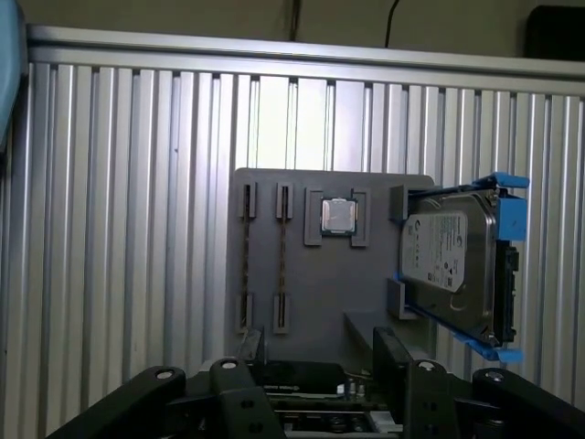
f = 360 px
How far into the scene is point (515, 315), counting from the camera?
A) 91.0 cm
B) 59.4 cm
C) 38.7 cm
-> C
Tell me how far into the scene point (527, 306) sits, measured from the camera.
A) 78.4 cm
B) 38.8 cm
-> B
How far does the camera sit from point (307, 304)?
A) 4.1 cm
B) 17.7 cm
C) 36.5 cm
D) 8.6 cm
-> C
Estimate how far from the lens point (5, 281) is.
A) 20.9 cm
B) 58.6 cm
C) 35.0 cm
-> C
